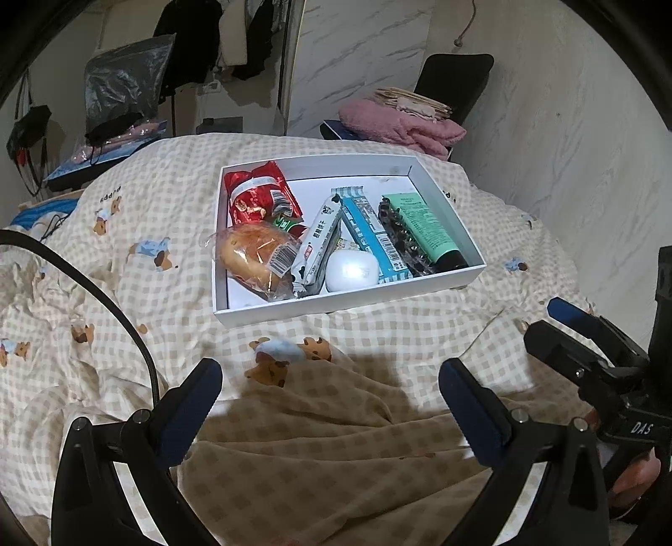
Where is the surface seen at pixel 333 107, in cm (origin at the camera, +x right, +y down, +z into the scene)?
(2.4, -94.8, 112.8)

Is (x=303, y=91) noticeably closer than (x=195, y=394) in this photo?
No

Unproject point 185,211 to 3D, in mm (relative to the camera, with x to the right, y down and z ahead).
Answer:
(-174, -92, 269)

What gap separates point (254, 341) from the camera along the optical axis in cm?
19.9

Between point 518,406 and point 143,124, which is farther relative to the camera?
point 143,124

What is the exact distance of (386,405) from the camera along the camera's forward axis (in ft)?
0.658

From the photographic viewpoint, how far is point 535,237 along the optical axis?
42.7 cm

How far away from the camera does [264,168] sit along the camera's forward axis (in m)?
0.267

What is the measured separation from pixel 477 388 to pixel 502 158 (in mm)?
921

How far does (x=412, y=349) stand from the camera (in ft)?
0.772

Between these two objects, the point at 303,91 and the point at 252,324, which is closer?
the point at 252,324

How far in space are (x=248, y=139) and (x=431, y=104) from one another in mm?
686

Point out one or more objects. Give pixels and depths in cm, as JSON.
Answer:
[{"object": "blue bar", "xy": [372, 237], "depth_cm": 26.2}, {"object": "wrapped bun", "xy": [256, 256], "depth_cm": 20.3}, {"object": "white case", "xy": [350, 271], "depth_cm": 22.9}, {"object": "red snack packet", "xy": [258, 195], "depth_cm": 24.6}, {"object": "white box", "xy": [348, 303], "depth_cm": 22.7}, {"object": "milk-candy packet", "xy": [317, 248], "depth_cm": 20.5}]

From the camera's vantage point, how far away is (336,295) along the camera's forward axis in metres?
0.209

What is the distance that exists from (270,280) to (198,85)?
74.94 inches

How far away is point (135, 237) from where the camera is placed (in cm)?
25.1

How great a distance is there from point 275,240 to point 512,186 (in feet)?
2.705

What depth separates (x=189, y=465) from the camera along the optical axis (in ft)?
0.321
